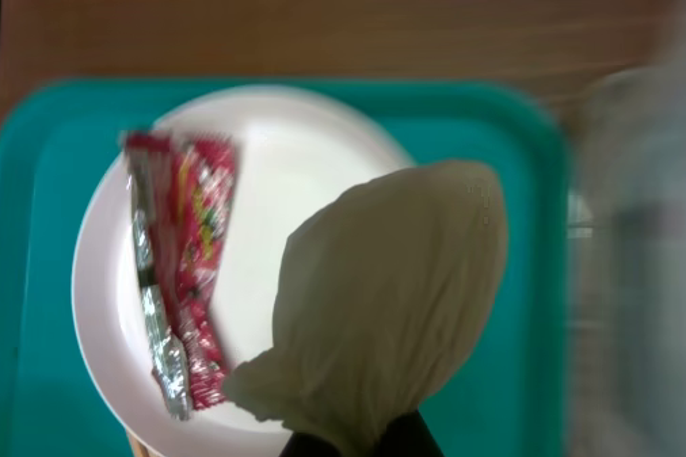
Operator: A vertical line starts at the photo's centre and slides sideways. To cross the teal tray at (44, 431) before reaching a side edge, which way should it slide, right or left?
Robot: Left.
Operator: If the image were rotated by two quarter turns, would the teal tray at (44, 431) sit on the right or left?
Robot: Right.
